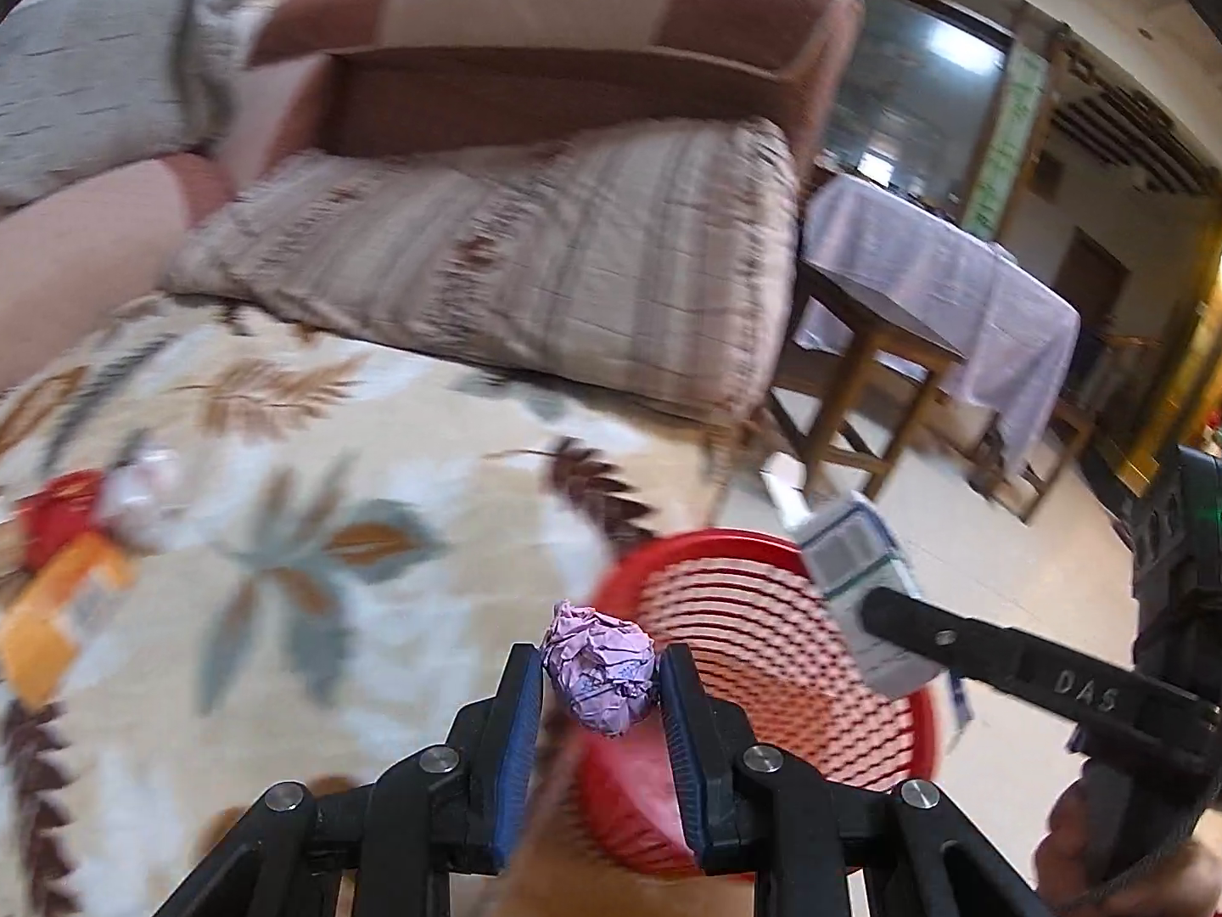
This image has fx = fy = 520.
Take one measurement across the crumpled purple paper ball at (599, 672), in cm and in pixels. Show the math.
True size ≈ 2.6 cm
Opposite edges: (581, 724), (618, 619)
Apparent size = √((618 - 581)² + (724 - 619)²) = 111 px
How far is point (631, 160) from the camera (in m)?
0.42
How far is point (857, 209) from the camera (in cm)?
123.4
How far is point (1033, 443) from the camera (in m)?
1.28
